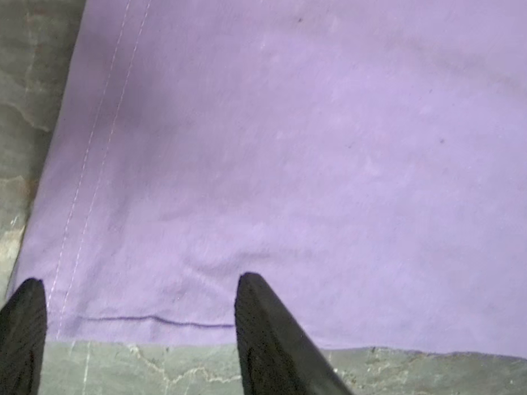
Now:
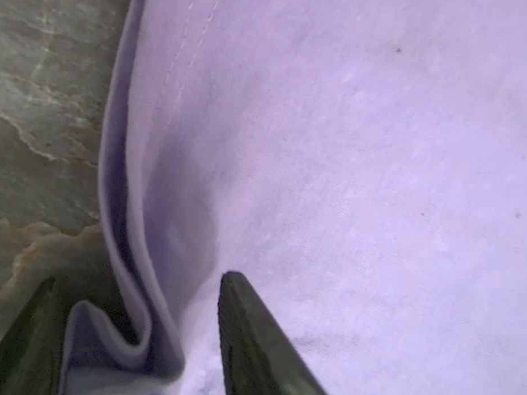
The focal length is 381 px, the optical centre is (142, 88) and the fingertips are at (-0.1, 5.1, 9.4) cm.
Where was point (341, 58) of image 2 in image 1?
[254, 32]
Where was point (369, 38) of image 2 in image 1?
[274, 14]
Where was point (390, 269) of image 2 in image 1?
[329, 193]
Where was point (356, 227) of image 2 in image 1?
[291, 161]
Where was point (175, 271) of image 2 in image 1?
[143, 203]
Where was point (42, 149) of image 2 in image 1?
[39, 124]
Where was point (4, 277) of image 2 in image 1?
[24, 217]
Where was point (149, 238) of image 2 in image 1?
[117, 183]
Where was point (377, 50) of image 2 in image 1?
[282, 22]
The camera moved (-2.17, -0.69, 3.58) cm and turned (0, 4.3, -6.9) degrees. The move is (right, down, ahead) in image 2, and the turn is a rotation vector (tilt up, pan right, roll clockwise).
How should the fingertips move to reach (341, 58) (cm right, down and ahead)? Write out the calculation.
Same point in image 1: (254, 32)
Lens distortion: small
Without the rotation = (254, 32) rotated by (0, -4.3, 6.9) degrees = (229, 45)
Disparity in x = 229 - 341 = -112 px
Pixels from centre = 229 - 142 = 87 px
Depth = (focal length · move right - pixels from centre · move ahead) / disparity = (381 · (-2.17) - 87 · 3.58) / (-112) = (-826.77 - 311.46) / (-112) = -1138.23 / (-112) = 10.2 cm
Right of the camera = (x - centre x) · depth / focal length = (341 - 142) · 10.2 / 381 = 5.3 cm
Down from the camera = (y - centre y) · depth / focal length = (58 - 88) · 10.2 / 381 = -0.8 cm
Offset = (right, down, depth) - fingertips = (5.3, -0.8, 10.2) - (-0.1, 5.1, 9.4) = (5.4, -5.9, 0.8) cm
Between the fingers? no
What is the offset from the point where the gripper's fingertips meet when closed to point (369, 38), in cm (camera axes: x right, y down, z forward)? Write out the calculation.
Same point in image 1: (274, 14)
Lens distortion: small
Without the rotation = (274, 14) rotated by (0, -4.3, 6.9) degrees = (250, 30)
Disparity in x = 250 - 369 = -119 px
Pixels from centre = 250 - 142 = 108 px
Depth = (focal length · move right - pixels from centre · move ahead) / disparity = (381 · (-2.17) - 108 · 3.58) / (-119) = (-826.77 - 386.64) / (-119) = -1213.41 / (-119) = 10.2 cm
Right of the camera = (x - centre x) · depth / focal length = (369 - 142) · 10.2 / 381 = 6.1 cm
Down from the camera = (y - centre y) · depth / focal length = (38 - 88) · 10.2 / 381 = -1.3 cm
Offset = (right, down, depth) - fingertips = (6.1, -1.3, 10.2) - (-0.1, 5.1, 9.4) = (6.2, -6.4, 0.8) cm
Between the fingers? no
